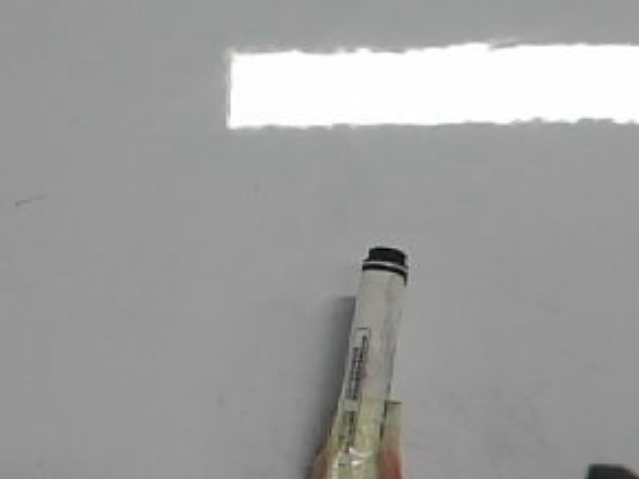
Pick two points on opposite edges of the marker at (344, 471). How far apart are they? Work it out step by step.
Physical size: about 2.8 cm
Edge pixels: (313, 471), (401, 473)
Size in the image = sqrt((401 - 313)^2 + (473 - 471)^2) = 88 px
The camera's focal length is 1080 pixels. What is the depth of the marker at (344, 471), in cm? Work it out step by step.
Distance = focal length * physical size / size in the image = 1080 * 2.8 / 88 = 34.4 cm
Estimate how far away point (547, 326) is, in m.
0.374
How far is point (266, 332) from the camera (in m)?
0.365
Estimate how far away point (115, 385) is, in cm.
35.6
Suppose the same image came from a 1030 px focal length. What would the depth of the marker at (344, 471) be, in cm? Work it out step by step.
Distance = focal length * physical size / size in the image = 1030 * 2.8 / 88 = 32.8 cm
